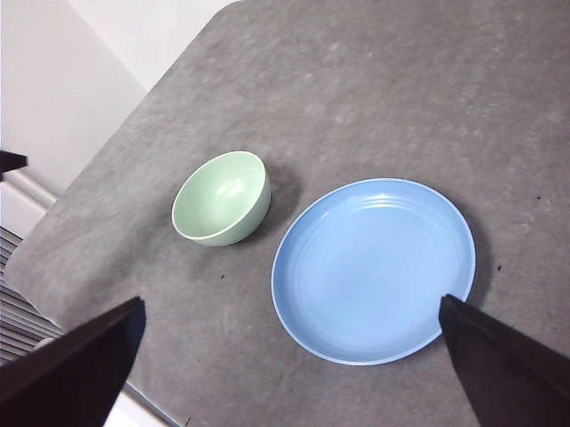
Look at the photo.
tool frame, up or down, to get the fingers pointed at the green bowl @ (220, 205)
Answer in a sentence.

In the gripper frame, the vertical direction toward the green bowl @ (220, 205) is down.

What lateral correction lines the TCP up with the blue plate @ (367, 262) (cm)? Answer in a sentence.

To line the gripper up with the blue plate @ (367, 262), it needs to move 7.6 centimeters right.

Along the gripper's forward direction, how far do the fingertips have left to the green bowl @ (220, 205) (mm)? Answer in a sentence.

In the pointing direction, the distance still to close between the jaws and the green bowl @ (220, 205) is 420 millimeters.

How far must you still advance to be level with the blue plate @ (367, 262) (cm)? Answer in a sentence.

Ignoring sideways offset, the blue plate @ (367, 262) is ahead of the fingertips along the gripper's pointing direction by 25.5 centimeters.

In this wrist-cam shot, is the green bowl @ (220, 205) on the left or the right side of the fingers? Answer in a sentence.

Relative to my fingers, the green bowl @ (220, 205) is on my left.

